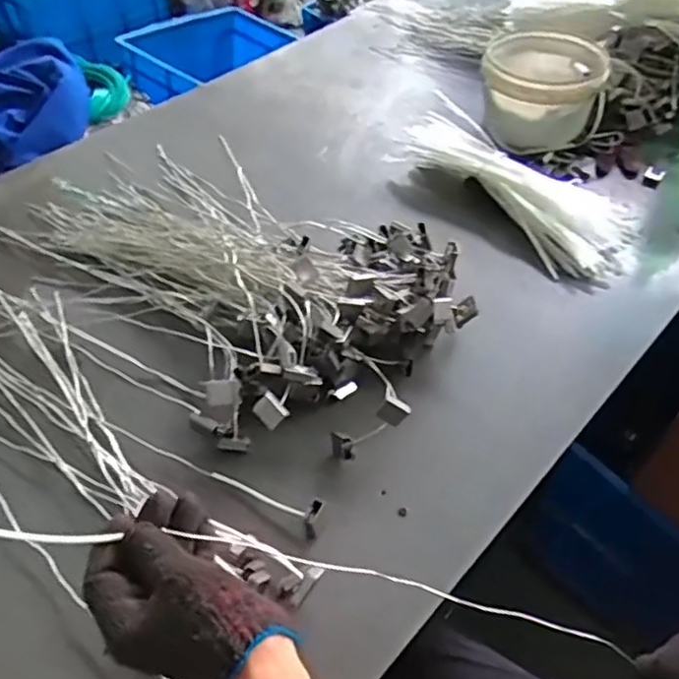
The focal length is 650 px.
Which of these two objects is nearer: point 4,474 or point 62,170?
point 4,474

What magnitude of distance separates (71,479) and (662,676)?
63.2 cm

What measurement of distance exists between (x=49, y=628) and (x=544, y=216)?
83.6cm

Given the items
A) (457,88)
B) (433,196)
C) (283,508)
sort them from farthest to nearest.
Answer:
(457,88)
(433,196)
(283,508)

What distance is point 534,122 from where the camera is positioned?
3.772 ft

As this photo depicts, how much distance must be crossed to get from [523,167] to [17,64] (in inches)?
46.89

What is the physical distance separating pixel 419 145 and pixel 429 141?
1.8 centimetres

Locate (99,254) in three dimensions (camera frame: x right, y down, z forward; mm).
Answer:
(-361, -128, 989)

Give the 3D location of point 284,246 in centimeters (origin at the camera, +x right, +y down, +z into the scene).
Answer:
(-7.4, -12.6, 88.5)

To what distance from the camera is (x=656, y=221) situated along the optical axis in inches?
41.56

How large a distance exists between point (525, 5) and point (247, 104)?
65.1 centimetres

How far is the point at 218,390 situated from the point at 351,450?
0.523 ft

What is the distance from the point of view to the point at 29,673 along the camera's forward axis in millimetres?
586

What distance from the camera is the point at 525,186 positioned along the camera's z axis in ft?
3.324

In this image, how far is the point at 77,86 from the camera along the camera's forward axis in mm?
1530

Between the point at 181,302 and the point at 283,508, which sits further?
the point at 181,302

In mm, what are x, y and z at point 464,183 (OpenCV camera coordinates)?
(217, -270, 1122)

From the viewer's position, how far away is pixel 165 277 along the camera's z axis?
3.059 feet

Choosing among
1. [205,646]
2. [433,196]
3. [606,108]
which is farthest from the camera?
[606,108]

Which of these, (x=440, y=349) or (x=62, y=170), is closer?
(x=440, y=349)

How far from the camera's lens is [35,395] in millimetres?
797

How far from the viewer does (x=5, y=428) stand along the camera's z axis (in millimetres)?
769

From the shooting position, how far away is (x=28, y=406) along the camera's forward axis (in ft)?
2.585
